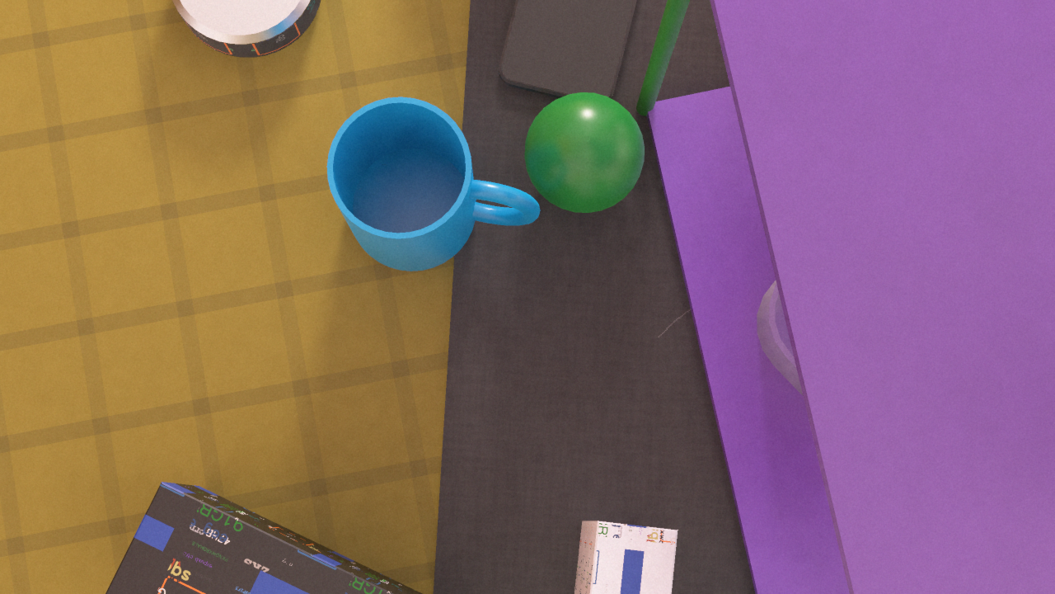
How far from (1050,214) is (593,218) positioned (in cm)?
33.0

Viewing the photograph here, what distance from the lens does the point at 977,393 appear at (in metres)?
0.64

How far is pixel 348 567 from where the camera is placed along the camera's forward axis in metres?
0.83

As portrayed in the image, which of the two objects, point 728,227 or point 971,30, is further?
point 728,227

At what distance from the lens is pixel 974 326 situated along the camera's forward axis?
2.106 feet

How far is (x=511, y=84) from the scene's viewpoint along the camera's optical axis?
3.064ft

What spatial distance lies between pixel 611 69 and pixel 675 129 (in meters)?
0.05

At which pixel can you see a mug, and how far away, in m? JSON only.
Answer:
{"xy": [414, 185], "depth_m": 0.927}

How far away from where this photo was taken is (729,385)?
908mm

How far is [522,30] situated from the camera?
36.85 inches

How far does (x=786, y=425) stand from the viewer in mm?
905

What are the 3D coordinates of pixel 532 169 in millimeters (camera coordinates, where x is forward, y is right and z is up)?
(887, 3, 70)

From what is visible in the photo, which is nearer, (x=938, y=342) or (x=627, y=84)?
(x=938, y=342)

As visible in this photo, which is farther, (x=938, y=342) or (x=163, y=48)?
(x=163, y=48)

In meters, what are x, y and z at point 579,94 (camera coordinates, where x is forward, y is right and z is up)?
(0.889, 0.028, 0.111)

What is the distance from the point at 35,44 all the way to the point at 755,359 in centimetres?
45.4

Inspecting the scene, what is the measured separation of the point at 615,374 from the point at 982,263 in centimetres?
30.7

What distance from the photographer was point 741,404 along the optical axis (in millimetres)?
907
